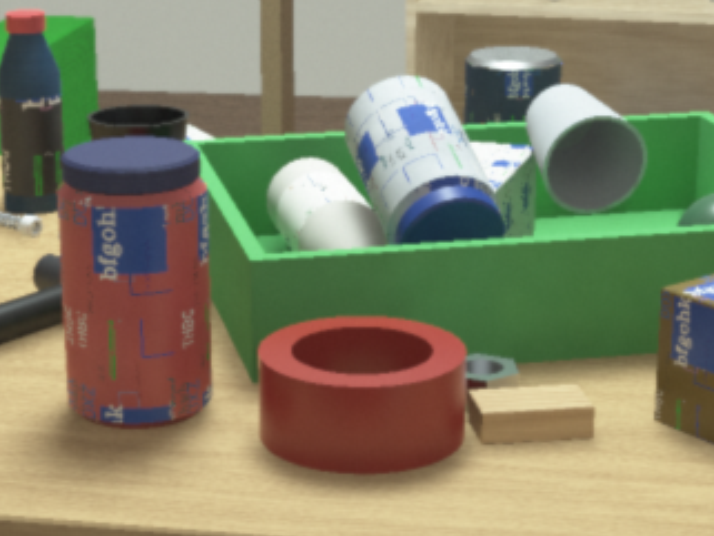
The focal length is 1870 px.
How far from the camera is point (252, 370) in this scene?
42.41 inches

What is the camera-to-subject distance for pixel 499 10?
2.66 metres

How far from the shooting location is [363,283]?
1.08m

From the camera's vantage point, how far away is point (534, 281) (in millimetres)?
1100

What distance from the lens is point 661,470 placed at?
3.160 feet

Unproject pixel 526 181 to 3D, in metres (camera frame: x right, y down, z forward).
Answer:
(0.116, -0.060, 1.295)

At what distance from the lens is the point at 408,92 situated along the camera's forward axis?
1176mm

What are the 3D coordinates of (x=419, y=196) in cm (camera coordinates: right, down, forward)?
(3.7, -4.2, 111.1)

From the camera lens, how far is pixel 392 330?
3.369 feet

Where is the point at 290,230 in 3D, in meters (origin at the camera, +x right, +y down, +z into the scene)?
(-0.045, -0.025, 1.247)

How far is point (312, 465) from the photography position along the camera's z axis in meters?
0.96

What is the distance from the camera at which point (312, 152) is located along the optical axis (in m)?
1.35
